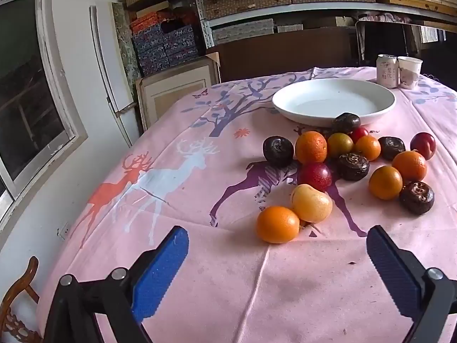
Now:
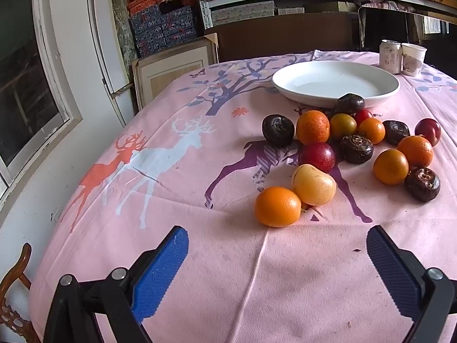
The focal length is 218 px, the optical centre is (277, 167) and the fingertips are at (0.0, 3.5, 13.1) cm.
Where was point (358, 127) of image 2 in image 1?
[355, 145]
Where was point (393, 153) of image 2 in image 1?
[388, 169]
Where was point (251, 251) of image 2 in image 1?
[253, 265]
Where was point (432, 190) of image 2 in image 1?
[426, 202]
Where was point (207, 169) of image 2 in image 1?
[211, 190]
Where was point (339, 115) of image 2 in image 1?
[336, 134]
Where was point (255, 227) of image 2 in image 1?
[257, 243]
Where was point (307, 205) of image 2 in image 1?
[305, 222]
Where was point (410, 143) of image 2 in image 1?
[404, 158]
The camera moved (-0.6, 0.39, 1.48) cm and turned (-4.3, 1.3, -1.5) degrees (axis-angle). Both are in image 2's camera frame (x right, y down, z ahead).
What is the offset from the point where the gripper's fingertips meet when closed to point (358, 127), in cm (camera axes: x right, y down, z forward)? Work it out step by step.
Same point in image 1: (355, 145)
Lens distortion: small
Corrected for the turn = (355, 145) rotated by (4.3, -1.3, 1.5) degrees = (351, 131)
Shift in x = 351 − 358 = -7 px, too small to triangulate
Depth ≈ 27.0 cm
Right of the camera ≈ 10.8 cm
Down from the camera ≈ -5.3 cm
Offset = (right, down, depth) − fingertips = (10.8, -5.3, 27.0) − (0.0, 3.5, 13.1) = (10.8, -8.8, 13.9) cm
Is that point where the fingertips would close? no
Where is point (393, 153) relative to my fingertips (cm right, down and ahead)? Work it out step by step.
Same point in image 1: (388, 169)
Lens distortion: too large to triangulate
Depth ≈ 20.3 cm
Right of the camera ≈ 12.1 cm
Down from the camera ≈ -1.5 cm
Offset = (right, down, depth) − fingertips = (12.1, -1.5, 20.3) − (0.0, 3.5, 13.1) = (12.1, -5.0, 7.2) cm
Is that point where the fingertips would close? no
